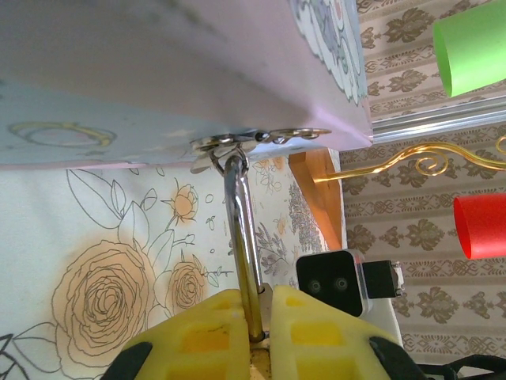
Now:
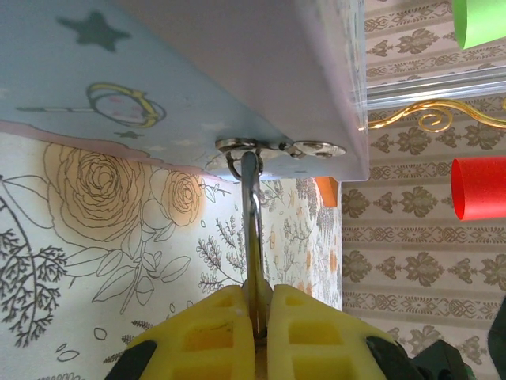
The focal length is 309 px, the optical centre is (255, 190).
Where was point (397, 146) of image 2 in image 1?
[398, 180]
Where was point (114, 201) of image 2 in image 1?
[119, 320]
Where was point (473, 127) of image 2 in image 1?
hidden
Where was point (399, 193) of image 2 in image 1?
[404, 227]
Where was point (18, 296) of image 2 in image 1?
out of view
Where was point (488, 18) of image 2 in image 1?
[470, 71]
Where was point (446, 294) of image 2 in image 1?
[464, 331]
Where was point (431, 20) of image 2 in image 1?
[418, 62]
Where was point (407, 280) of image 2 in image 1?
[421, 317]
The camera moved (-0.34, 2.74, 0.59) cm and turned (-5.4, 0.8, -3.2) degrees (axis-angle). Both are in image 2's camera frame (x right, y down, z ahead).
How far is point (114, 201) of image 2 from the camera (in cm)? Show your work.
Same point in image 1: (119, 320)
Lens distortion: small
Corrected for the turn = (119, 320) rotated by (5.4, -0.8, 3.2) degrees = (112, 280)
Disparity in y = 280 - 201 = 79 px
Pixels from centre = 280 - 190 = 90 px
Depth = (focal length × move down - pixels from centre × move ahead) / disparity = (309 × 2.74 - 90 × 0.59) / 79 = (846.66 - 53.1) / 79 = 793.56 / 79 = 10.0 cm
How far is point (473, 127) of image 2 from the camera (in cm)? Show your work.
Same point in image 1: hidden, so can't triangulate
Estimated depth ≈ 66.0 cm
